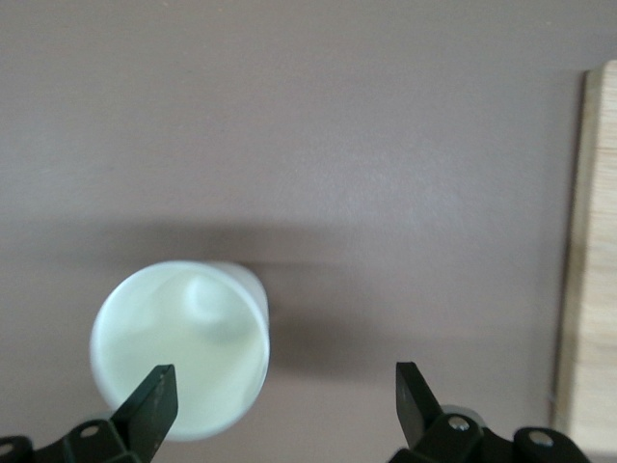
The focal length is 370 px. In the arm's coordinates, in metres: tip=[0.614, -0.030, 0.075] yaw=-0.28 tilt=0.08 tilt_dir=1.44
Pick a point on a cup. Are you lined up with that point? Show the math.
Cup: at (194, 315)
Spot straight below the gripper: (294, 322)
Error right in the image ≈ -0.063 m
Error up in the image ≈ 0.006 m
Image right, in the arm's axes = (cos(yaw), sin(yaw)) = (cos(-0.28), sin(-0.28)) = (0.961, -0.276)
Image up, in the arm's axes = (-sin(yaw), cos(yaw)) = (0.276, 0.961)
Move = error right × image right + error up × image up = -0.063 × (0.961, -0.276) + 0.006 × (0.276, 0.961) = (-0.059, 0.023) m
Target = tip + move = (0.614, -0.030) + (-0.059, 0.023) = (0.555, -0.007) m
Distance to move = √((-0.059)² + 0.023²) = 0.063 m
Lined up (within 0.02 m)? 0.063 ≥ 0.02, so no
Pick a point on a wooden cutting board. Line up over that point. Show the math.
Wooden cutting board: at (585, 405)
Spot straight below the gripper: (294, 322)
Error right in the image ≈ 0.178 m
Error up in the image ≈ -0.050 m
Image right, in the arm's axes = (cos(yaw), sin(yaw)) = (cos(-0.28), sin(-0.28)) = (0.961, -0.276)
Image up, in the arm's axes = (-sin(yaw), cos(yaw)) = (0.276, 0.961)
Move = error right × image right + error up × image up = 0.178 × (0.961, -0.276) + (-0.050) × (0.276, 0.961) = (0.157, -0.097) m
Target = tip + move = (0.614, -0.030) + (0.157, -0.097) = (0.771, -0.127) m
Distance to move = √(0.157² + (-0.097)²) = 0.185 m
Already lined up (within 0.02 m)? 0.185 ≥ 0.02, so no
